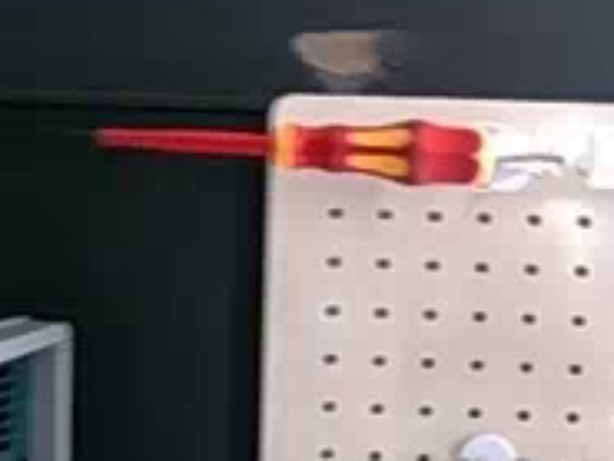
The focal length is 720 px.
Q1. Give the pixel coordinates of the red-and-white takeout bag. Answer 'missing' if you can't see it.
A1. missing

Q2. Can the camera see the red-and-yellow screwdriver right now?
A2. Yes

